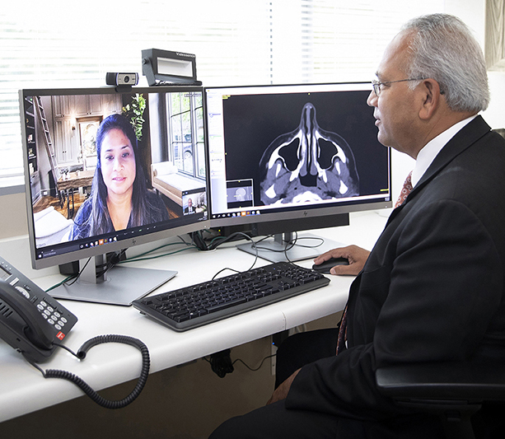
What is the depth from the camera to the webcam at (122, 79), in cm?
139.3
